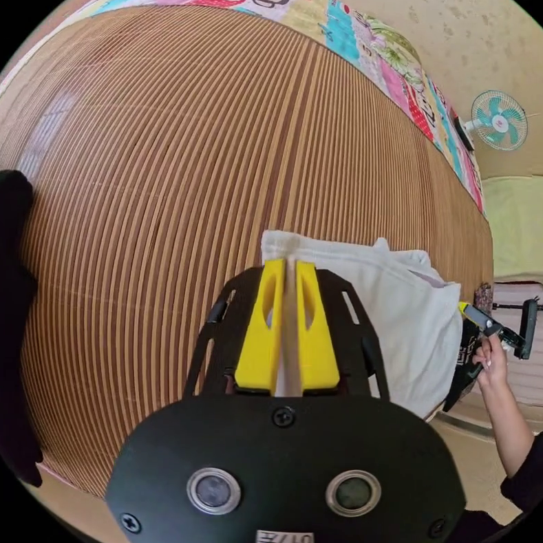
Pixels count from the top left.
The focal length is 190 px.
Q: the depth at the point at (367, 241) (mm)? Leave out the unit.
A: 228
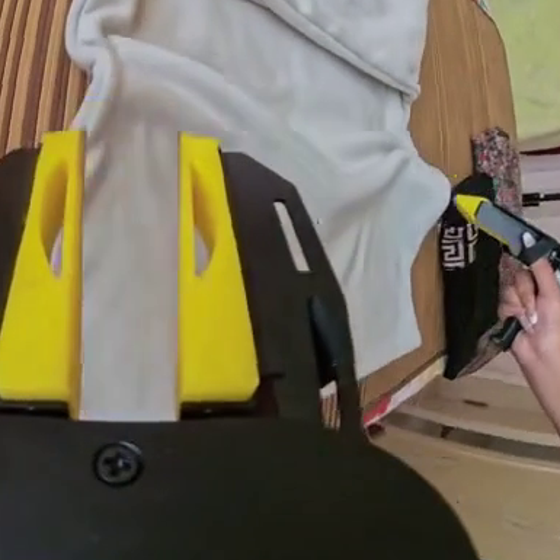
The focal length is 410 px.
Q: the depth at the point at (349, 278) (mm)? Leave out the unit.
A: 461
